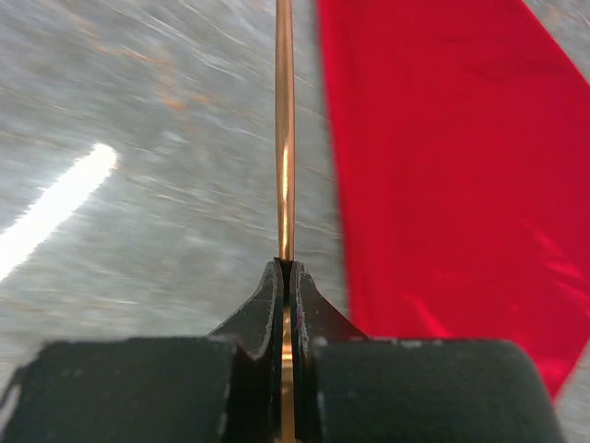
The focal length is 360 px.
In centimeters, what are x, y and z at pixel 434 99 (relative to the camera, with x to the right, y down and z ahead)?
(10.3, -8.9, 26.0)

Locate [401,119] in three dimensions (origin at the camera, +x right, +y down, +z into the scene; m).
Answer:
(0.076, -0.072, 0.252)

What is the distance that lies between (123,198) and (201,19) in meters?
0.118

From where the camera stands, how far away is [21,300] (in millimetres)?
194

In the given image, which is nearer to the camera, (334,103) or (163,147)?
(163,147)

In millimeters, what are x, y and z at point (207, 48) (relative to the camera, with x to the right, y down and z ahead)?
(-52, -106, 219)

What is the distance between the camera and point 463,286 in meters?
0.268

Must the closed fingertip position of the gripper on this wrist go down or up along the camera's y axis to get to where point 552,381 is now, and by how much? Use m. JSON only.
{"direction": "down", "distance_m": 0.110}

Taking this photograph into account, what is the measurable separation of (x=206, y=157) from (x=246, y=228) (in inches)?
1.97

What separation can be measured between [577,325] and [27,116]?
424 millimetres

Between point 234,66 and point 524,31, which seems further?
point 524,31

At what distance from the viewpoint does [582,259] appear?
301 millimetres

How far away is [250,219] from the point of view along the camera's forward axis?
22.7 centimetres

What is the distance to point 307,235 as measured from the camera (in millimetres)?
237

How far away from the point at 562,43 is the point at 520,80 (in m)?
0.057

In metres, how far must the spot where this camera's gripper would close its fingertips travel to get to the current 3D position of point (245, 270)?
0.083

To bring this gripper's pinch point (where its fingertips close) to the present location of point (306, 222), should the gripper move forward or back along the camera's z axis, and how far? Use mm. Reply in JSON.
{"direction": "forward", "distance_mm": 88}

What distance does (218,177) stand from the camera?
0.222 m

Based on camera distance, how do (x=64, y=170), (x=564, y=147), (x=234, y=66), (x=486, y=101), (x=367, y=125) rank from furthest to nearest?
(x=564, y=147) → (x=486, y=101) → (x=367, y=125) → (x=234, y=66) → (x=64, y=170)

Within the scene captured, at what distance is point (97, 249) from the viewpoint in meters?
0.204

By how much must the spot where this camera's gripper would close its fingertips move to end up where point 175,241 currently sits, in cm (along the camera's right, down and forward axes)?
(-6.8, -0.9, 6.6)

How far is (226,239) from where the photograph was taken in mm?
223

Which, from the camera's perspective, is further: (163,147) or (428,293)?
(428,293)

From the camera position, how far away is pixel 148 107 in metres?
0.211

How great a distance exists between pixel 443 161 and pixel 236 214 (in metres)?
0.155

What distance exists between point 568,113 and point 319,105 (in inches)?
8.59

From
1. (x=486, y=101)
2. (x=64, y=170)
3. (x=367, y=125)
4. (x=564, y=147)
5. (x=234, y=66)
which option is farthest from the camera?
(x=564, y=147)
